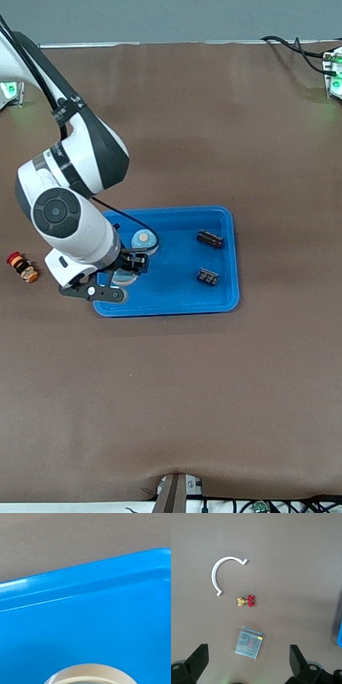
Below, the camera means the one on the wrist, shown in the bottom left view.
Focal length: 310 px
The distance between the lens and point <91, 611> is 25.8 centimeters.
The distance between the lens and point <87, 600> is 25.7 centimeters.
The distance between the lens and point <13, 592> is 23.7 centimeters.
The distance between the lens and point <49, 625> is 26.7 centimeters.
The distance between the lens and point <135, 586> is 24.7 centimeters.
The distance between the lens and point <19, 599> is 26.5 centimeters.
